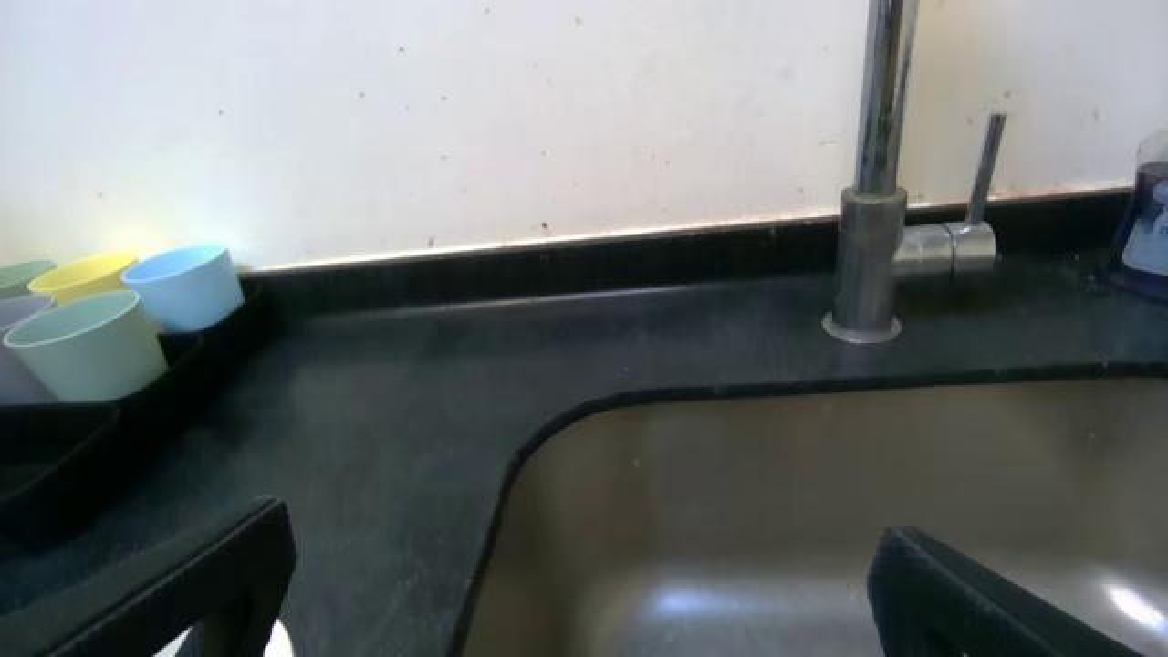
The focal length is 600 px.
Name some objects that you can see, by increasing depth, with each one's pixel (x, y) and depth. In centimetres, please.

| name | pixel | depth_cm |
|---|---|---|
| black plastic tray | [61, 464] | 33.3 |
| metal faucet | [876, 247] | 36.9 |
| light green cup | [97, 347] | 38.6 |
| dish soap bottle | [1137, 261] | 40.4 |
| metal sink | [727, 528] | 42.3 |
| light blue cup | [196, 287] | 46.7 |
| yellow cup | [93, 274] | 50.7 |

